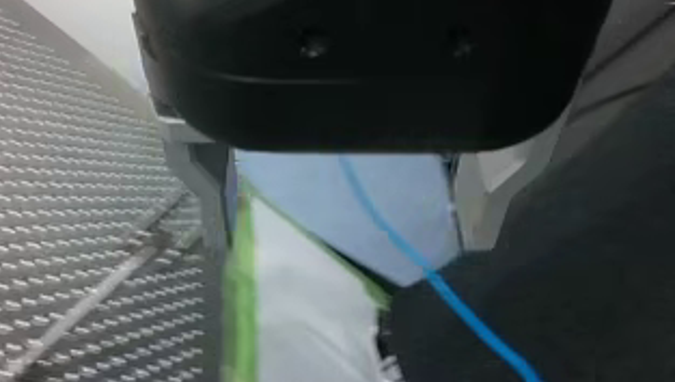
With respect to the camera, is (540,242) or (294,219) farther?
(294,219)

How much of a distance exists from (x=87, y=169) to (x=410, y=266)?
630 millimetres

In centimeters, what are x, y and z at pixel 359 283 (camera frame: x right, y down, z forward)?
(3.1, 13.4, 94.5)

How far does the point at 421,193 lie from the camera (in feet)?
4.082

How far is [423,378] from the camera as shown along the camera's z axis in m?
0.848

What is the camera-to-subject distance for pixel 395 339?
35.82 inches

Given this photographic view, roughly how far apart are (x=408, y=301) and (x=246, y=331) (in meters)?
0.407

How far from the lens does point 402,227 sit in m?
1.122

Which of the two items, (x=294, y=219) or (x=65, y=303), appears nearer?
(x=65, y=303)

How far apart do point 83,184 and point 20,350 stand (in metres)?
0.196

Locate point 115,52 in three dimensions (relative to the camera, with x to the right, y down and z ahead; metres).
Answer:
(-0.275, -0.171, 0.801)

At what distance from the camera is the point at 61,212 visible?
0.490 m

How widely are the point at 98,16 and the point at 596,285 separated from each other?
0.694 metres

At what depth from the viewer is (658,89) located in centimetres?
86.3

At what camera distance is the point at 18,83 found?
567 mm

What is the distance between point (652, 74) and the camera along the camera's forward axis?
1.158 m

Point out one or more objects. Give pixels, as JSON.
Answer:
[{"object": "cable", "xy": [471, 318]}]

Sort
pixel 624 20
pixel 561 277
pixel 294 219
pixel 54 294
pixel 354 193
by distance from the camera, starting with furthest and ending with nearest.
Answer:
pixel 624 20 → pixel 354 193 → pixel 294 219 → pixel 561 277 → pixel 54 294
